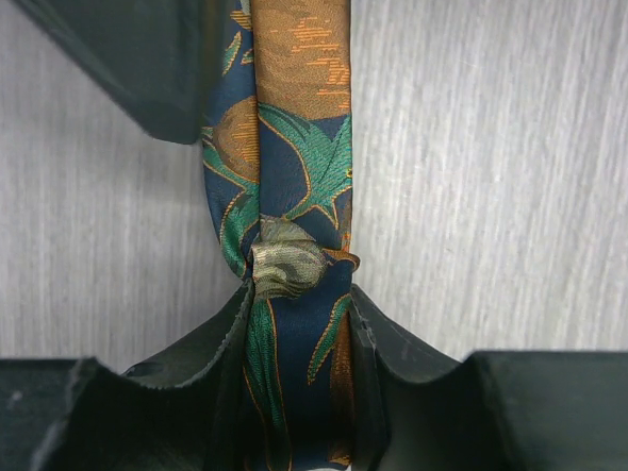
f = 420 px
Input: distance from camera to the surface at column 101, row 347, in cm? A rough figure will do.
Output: The depth is 15 cm.
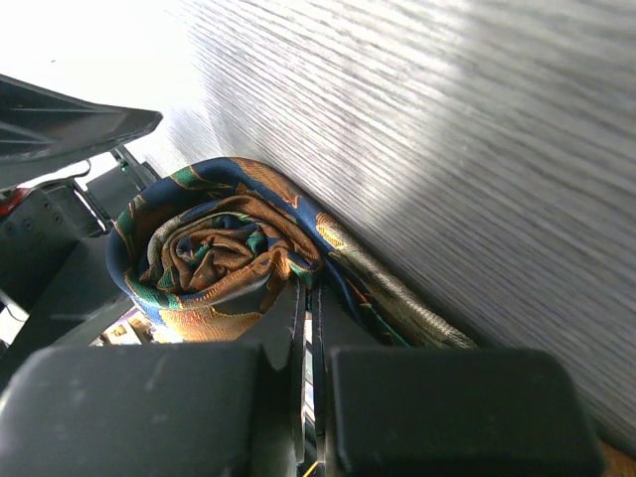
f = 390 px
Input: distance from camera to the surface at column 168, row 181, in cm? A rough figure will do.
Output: The depth is 14 cm.
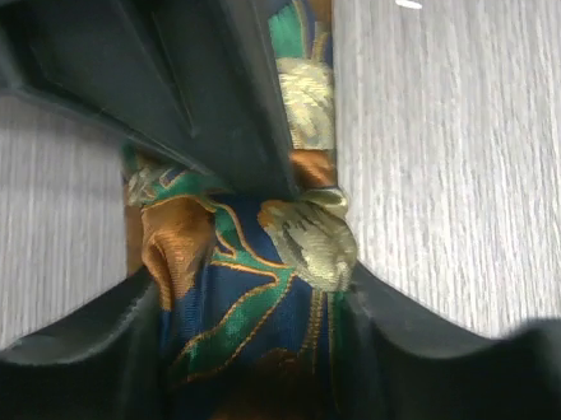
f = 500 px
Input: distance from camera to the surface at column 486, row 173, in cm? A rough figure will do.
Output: The depth is 17 cm.
